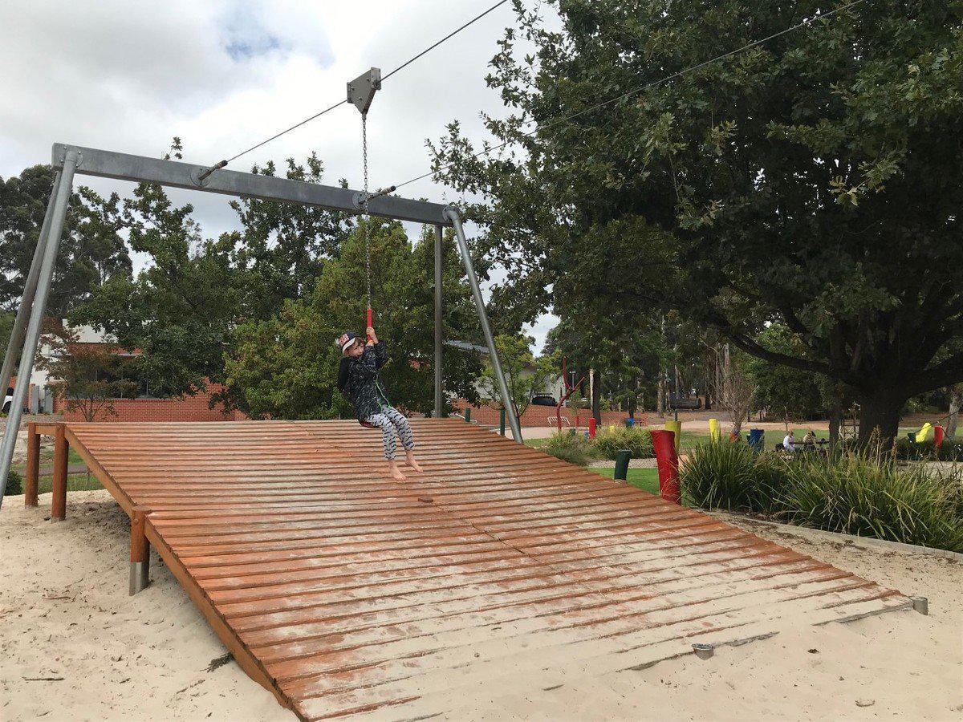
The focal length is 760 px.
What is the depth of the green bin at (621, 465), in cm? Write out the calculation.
Opposite edges: (624, 449), (621, 480)
Actual span: about 38.1 cm
Apparent span = sqrt((624 - 621)^2 + (480 - 449)^2) = 31 px
Distance = focal length * actual span / apparent span = 760 * 38.1 / 31 = 934.1 cm
